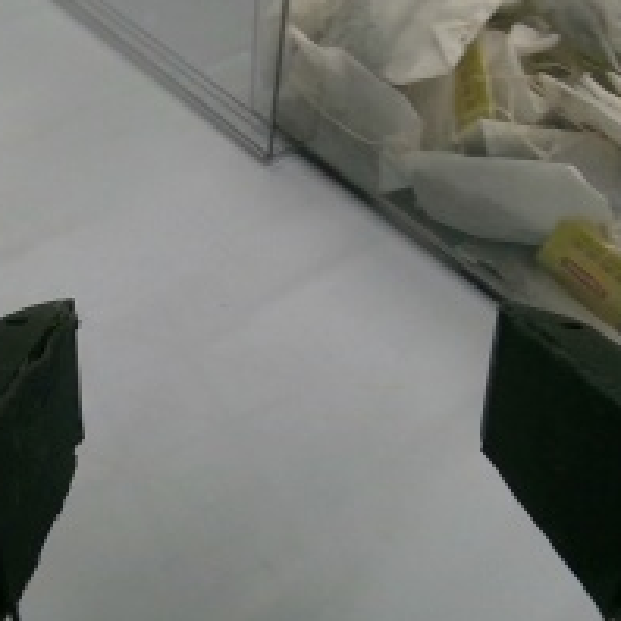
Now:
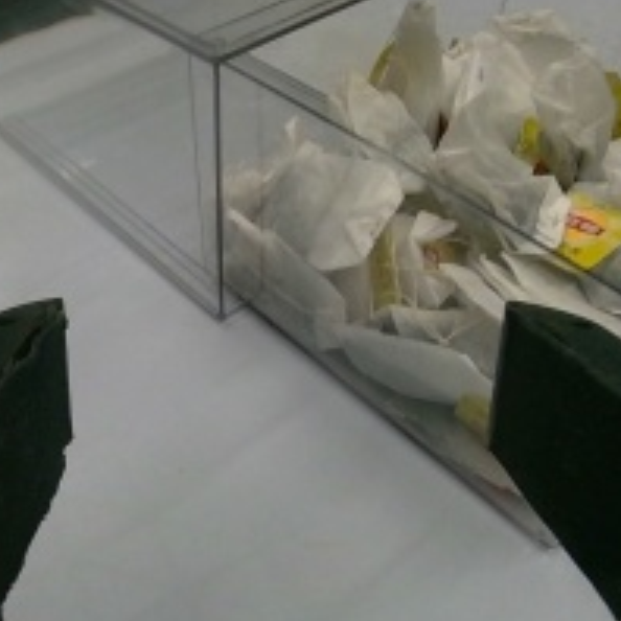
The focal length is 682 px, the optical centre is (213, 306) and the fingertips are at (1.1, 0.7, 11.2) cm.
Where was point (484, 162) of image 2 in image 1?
out of view
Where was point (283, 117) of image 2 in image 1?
out of view
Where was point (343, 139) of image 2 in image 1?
out of view
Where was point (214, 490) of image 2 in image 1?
[259, 328]
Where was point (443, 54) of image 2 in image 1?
out of view
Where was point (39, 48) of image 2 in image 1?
out of view
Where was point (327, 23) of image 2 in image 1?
out of view
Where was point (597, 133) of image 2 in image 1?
out of view
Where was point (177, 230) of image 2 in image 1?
[223, 73]
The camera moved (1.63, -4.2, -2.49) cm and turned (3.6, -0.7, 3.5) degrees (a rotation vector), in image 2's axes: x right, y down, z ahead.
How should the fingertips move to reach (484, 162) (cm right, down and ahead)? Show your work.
Match in image 1: out of view, so can't triangulate
Depth ≈ 21.0 cm
Right of the camera = (x − centre x) × depth ÷ focal length = (484 − 213) × 21.0 ÷ 682 = 8.3 cm
Down from the camera = (y − centre y) × depth ÷ focal length = (162 − 306) × 21.0 ÷ 682 = -4.4 cm
Offset = (right, down, depth) − fingertips = (8.3, -4.4, 21.0) − (1.1, 0.7, 11.2) = (7.2, -5.1, 9.8) cm
Between the fingers? no
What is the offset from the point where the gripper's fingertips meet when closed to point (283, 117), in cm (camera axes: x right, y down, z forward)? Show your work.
Match in image 1: out of view, so can't triangulate
Depth ≈ 23.1 cm
Right of the camera = (x − centre x) × depth ÷ focal length = (283 − 213) × 23.1 ÷ 682 = 2.4 cm
Down from the camera = (y − centre y) × depth ÷ focal length = (117 − 306) × 23.1 ÷ 682 = -6.4 cm
Offset = (right, down, depth) − fingertips = (2.4, -6.4, 23.1) − (1.1, 0.7, 11.2) = (1.3, -7.1, 11.9) cm
Between the fingers? no
